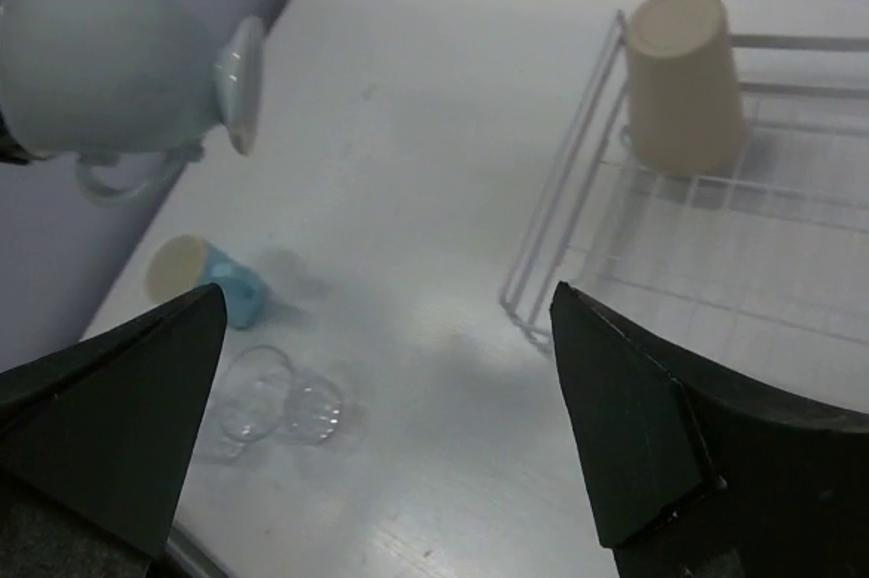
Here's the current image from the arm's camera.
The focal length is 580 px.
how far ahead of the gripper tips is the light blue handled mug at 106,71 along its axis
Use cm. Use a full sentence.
The fingertips would come level with the light blue handled mug at 106,71 after a forward move of 12.5 centimetres.

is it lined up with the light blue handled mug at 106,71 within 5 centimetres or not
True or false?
False.

